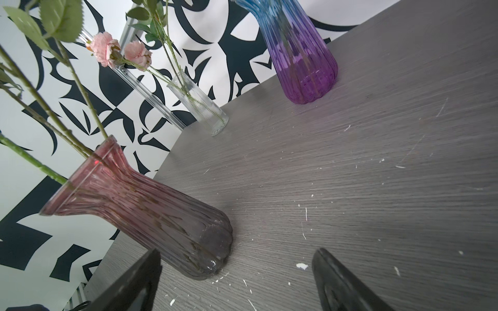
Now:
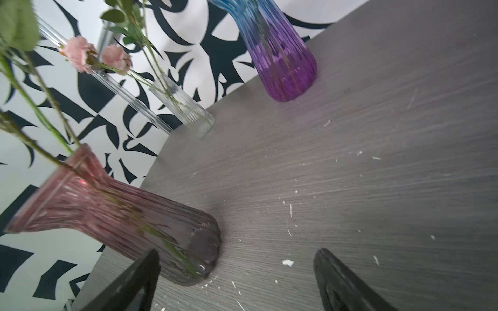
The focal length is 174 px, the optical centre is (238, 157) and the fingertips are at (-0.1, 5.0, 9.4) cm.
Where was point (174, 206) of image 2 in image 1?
[189, 201]
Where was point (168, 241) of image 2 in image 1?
[182, 234]
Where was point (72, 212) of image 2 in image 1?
[98, 200]
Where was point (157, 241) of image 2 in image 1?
[172, 233]
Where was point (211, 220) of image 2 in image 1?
[224, 217]
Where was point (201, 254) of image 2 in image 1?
[213, 250]
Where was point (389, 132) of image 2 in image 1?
[416, 140]
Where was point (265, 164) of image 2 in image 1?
[280, 166]
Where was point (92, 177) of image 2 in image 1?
[117, 168]
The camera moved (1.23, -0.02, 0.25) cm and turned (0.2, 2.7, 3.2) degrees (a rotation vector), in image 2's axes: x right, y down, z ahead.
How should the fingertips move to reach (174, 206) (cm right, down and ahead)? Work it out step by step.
In image 1: (189, 201)
Lens distortion: small
Corrected for the turn = (189, 201) rotated by (-0.2, -2.7, -3.2) degrees = (183, 205)
Disparity in x = 183 - 174 = 9 px, too small to triangulate
Estimated depth ≈ 23.9 cm
Right of the camera ≈ -8.8 cm
Down from the camera ≈ 6.3 cm
From the fingertips = (right, down, depth) - fingertips = (-8.8, 6.3, 23.9) - (-0.1, 5.0, 9.4) = (-8.7, 1.3, 14.5) cm
Between the fingers? no
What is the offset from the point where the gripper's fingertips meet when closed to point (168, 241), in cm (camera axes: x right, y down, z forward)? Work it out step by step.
In image 1: (182, 234)
Lens distortion: small
Corrected for the turn = (182, 234) rotated by (-0.2, -2.7, -3.2) degrees = (177, 239)
Disparity in x = 177 - 168 = 9 px, too small to triangulate
Estimated depth ≈ 22.0 cm
Right of the camera ≈ -8.9 cm
Down from the camera ≈ 9.9 cm
From the fingertips = (right, down, depth) - fingertips = (-8.9, 9.9, 22.0) - (-0.1, 5.0, 9.4) = (-8.8, 4.9, 12.6) cm
Between the fingers? no
